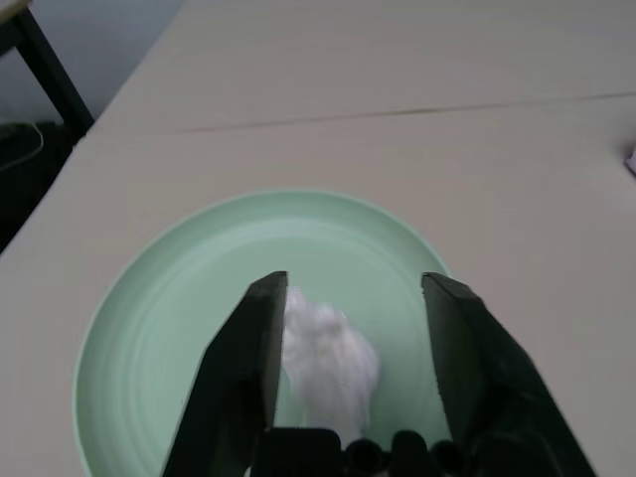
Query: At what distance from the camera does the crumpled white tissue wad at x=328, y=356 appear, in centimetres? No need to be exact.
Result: Maybe 18 cm.
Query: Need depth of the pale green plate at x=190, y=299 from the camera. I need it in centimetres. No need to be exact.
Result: Somewhere near 23 cm.
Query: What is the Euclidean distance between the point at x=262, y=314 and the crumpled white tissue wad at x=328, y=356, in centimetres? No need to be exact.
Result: Somewhere around 10 cm.
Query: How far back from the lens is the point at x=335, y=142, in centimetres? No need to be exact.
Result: It's about 35 cm away.
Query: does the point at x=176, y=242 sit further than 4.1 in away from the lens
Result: Yep
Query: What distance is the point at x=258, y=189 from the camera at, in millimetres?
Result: It's 318 mm away.
